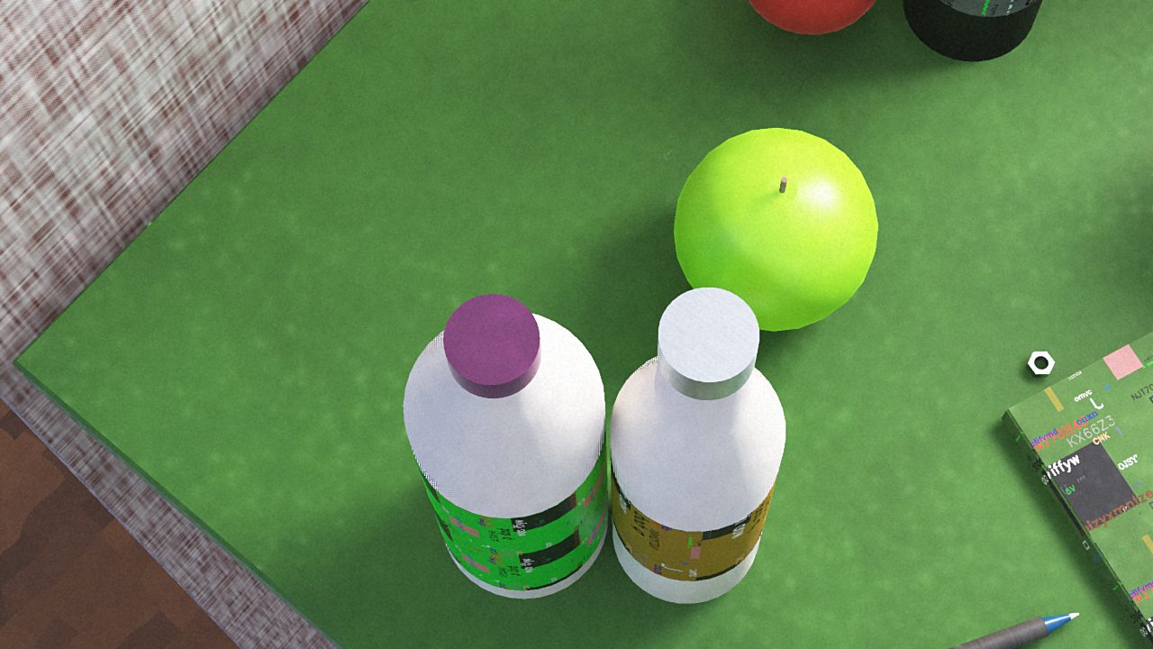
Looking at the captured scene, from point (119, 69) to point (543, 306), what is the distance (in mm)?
201

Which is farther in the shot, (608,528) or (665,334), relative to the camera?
(608,528)

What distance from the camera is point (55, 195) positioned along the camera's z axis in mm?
804

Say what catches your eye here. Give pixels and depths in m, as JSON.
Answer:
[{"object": "bottle", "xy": [694, 452], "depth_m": 0.619}]

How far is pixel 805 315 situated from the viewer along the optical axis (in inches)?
30.33

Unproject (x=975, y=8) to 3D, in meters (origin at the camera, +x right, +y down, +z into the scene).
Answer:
(0.170, -0.134, 0.816)

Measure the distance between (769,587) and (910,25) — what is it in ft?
0.87

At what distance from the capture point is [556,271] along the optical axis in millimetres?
827

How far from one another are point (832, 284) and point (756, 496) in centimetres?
14.0

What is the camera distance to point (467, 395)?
61.1cm

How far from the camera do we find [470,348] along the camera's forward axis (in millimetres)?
591

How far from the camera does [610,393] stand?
0.81m

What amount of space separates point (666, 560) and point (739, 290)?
0.12 meters

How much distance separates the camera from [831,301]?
0.77 m

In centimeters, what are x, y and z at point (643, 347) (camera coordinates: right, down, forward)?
(2.8, 1.0, 81.4)

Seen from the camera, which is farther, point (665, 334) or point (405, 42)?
point (405, 42)

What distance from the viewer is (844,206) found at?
75.8 centimetres

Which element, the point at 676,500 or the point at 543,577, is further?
the point at 543,577
